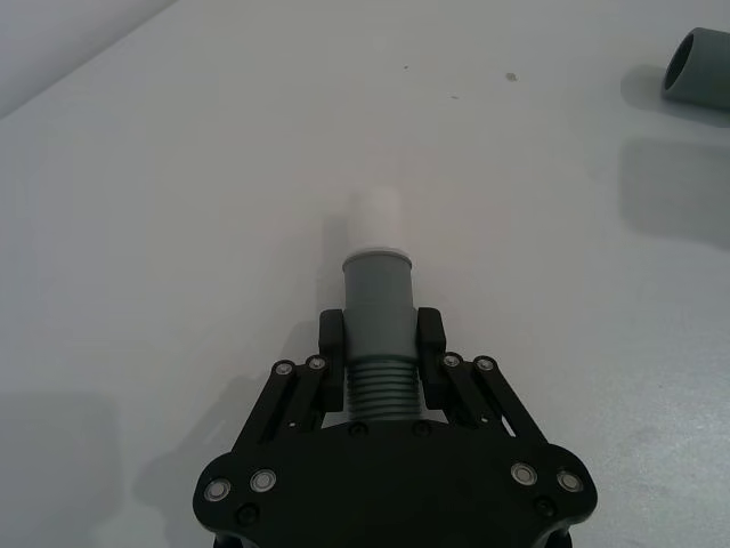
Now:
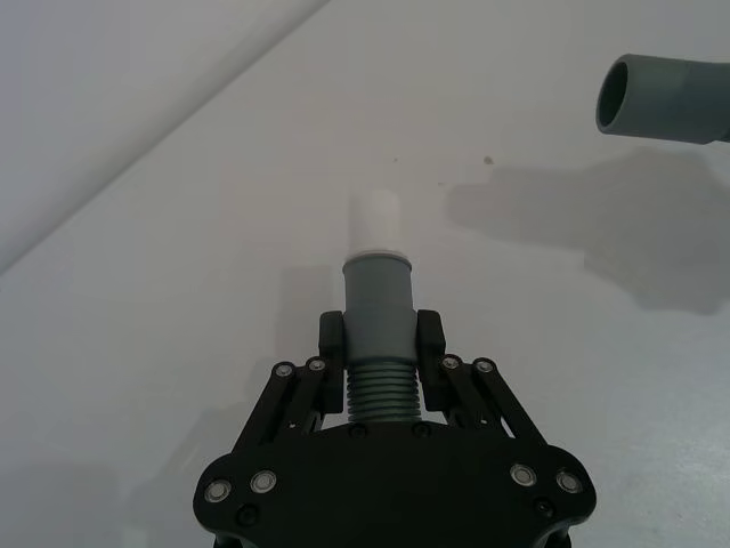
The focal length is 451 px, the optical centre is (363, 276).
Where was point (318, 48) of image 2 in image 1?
out of view
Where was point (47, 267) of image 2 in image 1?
out of view
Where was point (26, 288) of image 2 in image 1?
out of view
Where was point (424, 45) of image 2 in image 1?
out of view
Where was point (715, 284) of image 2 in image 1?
out of view
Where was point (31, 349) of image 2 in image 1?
out of view
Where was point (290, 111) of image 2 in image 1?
out of view
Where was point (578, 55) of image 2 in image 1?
out of view
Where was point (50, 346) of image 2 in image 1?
out of view
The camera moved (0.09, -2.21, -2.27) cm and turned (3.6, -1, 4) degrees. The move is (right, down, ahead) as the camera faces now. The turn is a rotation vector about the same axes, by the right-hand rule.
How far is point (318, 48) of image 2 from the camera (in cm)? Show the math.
Match in image 1: out of view, so can't triangulate
Depth ≈ 23.9 cm
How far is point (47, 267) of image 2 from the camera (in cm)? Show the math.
Match in image 1: out of view, so can't triangulate
Depth ≈ 17.2 cm
